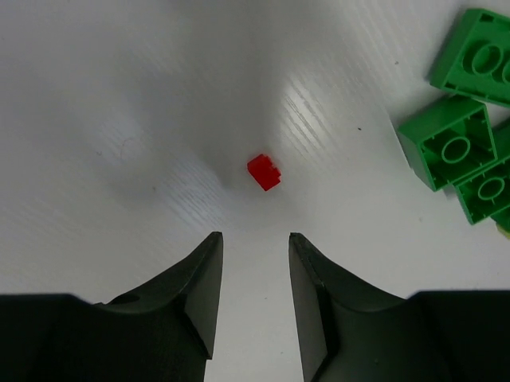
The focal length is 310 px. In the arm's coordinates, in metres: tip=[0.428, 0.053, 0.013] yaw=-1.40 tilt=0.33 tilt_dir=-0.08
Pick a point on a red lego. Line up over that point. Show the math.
Red lego: pixel (263, 169)
Going straight down, the gripper lands at: (250, 208)
Gap right in the picture ≈ 0.006 m
Gap up in the picture ≈ 0.025 m
Picture right, in the arm's axes = (cos(yaw), sin(yaw)) = (cos(-1.40), sin(-1.40)) = (0.170, -0.985)
Picture up, in the arm's axes = (-sin(yaw), cos(yaw)) = (0.985, 0.170)
Move = gap right * picture right + gap up * picture up = 0.006 * (0.170, -0.985) + 0.025 * (0.985, 0.170) = (0.026, -0.002) m
Goal = tip + move = (0.428, 0.053) + (0.026, -0.002) = (0.454, 0.051) m
Length of the move = sqrt(0.026^2 + (-0.002)^2) = 0.026 m
Lined up before the move (within 0.02 m)? 0.026 >= 0.02, so no
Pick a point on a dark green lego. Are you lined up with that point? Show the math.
Dark green lego: pixel (482, 192)
Going straight down, the gripper lands at: (250, 208)
Gap right in the picture ≈ 0.117 m
Gap up in the picture ≈ 0.013 m
Picture right, in the arm's axes = (cos(yaw), sin(yaw)) = (cos(-1.40), sin(-1.40)) = (0.170, -0.985)
Picture up, in the arm's axes = (-sin(yaw), cos(yaw)) = (0.985, 0.170)
Move = gap right * picture right + gap up * picture up = 0.117 * (0.170, -0.985) + 0.013 * (0.985, 0.170) = (0.033, -0.113) m
Goal = tip + move = (0.428, 0.053) + (0.033, -0.113) = (0.461, -0.060) m
Length of the move = sqrt(0.033^2 + (-0.113)^2) = 0.118 m
Lined up (within 0.02 m)? 0.118 >= 0.02, so no
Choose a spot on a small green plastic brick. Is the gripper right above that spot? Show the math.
Small green plastic brick: pixel (447, 141)
Going straight down, the gripper lands at: (250, 208)
Gap right in the picture ≈ 0.088 m
Gap up in the picture ≈ 0.044 m
Picture right, in the arm's axes = (cos(yaw), sin(yaw)) = (cos(-1.40), sin(-1.40)) = (0.170, -0.985)
Picture up, in the arm's axes = (-sin(yaw), cos(yaw)) = (0.985, 0.170)
Move = gap right * picture right + gap up * picture up = 0.088 * (0.170, -0.985) + 0.044 * (0.985, 0.170) = (0.058, -0.079) m
Goal = tip + move = (0.428, 0.053) + (0.058, -0.079) = (0.486, -0.026) m
Length of the move = sqrt(0.058^2 + (-0.079)^2) = 0.098 m
Lined up (within 0.02 m)? 0.098 >= 0.02, so no
